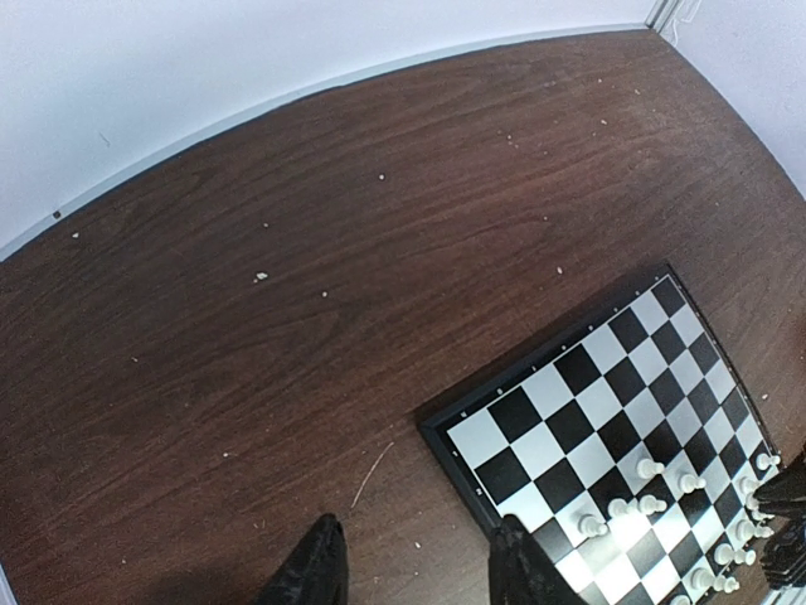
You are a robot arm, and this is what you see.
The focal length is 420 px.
Operator: If I'm looking through this camera, how far away is the small black-and-white checkered board seen at (544,444), in mm? Roughly is fine. Answer in a sentence.
Robot: Looking through the camera, the small black-and-white checkered board seen at (544,444) is about 287 mm away.
Operator: What depth does the camera see the pawn seen at (689,482) at, in mm? Roughly is fine. Answer in a sentence.
Robot: From the lens, the pawn seen at (689,482) is about 280 mm away.
Operator: What lateral offset do the fingertips have to make up to be aligned with the small black-and-white checkered board seen at (544,444), in mm? Roughly is fine. Answer in a sentence.
Robot: In the left-right direction, the small black-and-white checkered board seen at (544,444) is displaced from the claw by 91 mm to the right.
